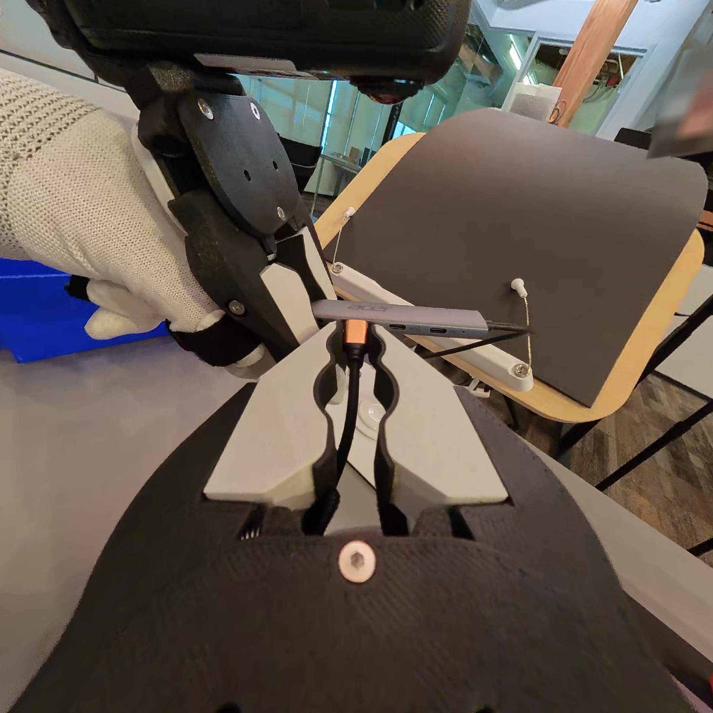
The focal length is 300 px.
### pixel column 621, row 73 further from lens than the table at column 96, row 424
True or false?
True.

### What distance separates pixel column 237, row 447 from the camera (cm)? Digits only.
7.3

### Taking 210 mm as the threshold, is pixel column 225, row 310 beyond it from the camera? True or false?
False.

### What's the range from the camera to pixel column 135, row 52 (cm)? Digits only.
8.8

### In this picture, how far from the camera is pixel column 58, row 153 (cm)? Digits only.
9.6

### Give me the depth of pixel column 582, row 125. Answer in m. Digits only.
3.086

